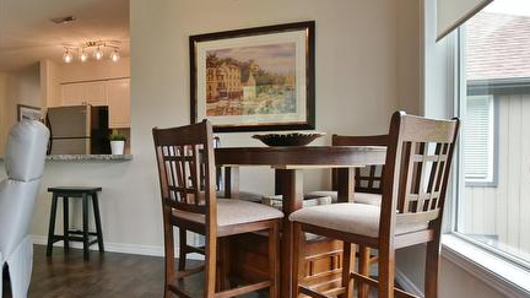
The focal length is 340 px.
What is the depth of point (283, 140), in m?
1.696
